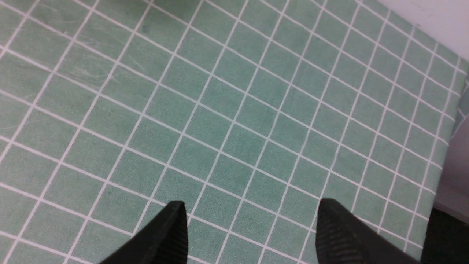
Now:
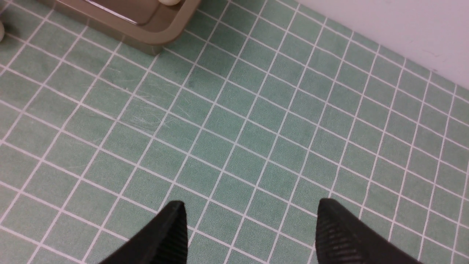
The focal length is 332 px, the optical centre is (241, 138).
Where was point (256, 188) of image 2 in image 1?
[220, 153]
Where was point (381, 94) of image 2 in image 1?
[360, 50]
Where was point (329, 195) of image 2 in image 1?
[297, 159]
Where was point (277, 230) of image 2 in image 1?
[241, 197]
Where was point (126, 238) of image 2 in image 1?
[70, 209]
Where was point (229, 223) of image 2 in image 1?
[189, 191]
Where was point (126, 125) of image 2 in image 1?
[66, 78]
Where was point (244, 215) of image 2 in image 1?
[205, 182]
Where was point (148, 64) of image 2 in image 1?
[91, 2]
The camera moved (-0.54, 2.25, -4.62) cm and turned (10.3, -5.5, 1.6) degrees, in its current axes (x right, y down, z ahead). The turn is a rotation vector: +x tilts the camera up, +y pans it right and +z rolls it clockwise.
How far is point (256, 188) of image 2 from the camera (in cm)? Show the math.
Same point in image 1: (220, 153)
Lens distortion: small
Corrected for the turn = (220, 153) rotated by (-10.3, 5.5, -1.6) degrees = (253, 214)
Shift in y = 214 − 188 = 26 px
Pixels from centre = 214 − 138 = 76 px
Depth = (focal length × move down − pixels from centre × move ahead) / shift = (332 × 2.25 − 76 × (-4.62)) / 26 = (747 − (-351.12)) / 26 = 1098.12 / 26 = 42.2 cm
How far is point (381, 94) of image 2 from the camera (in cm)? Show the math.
Same point in image 1: (360, 50)
Lens distortion: small
Corrected for the turn = (360, 50) rotated by (-10.3, 5.5, -1.6) degrees = (391, 106)
Shift in y = 106 − 94 = 12 px
Pixels from centre = 106 − 138 = -32 px
Depth = (focal length × move down − pixels from centre × move ahead) / shift = (332 × 2.25 − (-32) × (-4.62)) / 12 = (747 − 147.84) / 12 = 599.16 / 12 = 49.9 cm
